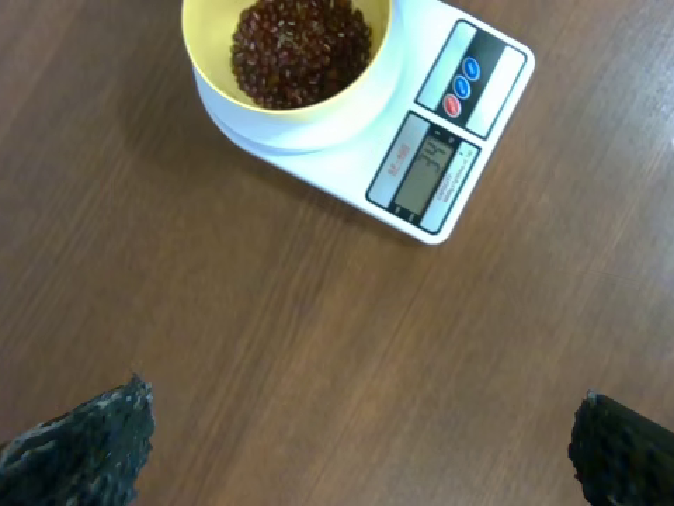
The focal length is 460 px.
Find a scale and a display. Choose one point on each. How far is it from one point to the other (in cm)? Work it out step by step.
Scale: at (402, 169), depth ≈ 30.6 cm
Display: at (430, 163), depth ≈ 30.7 cm
Difference across the image ≈ 1.9 cm
Depth difference = 30.7 - 30.6 = 0.1 cm
Distance = √(difference across the image² + depth difference²) = √(1.9² + 0.1²) = 1.9 cm
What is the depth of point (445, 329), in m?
0.315
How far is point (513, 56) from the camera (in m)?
0.311
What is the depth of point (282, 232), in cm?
32.9
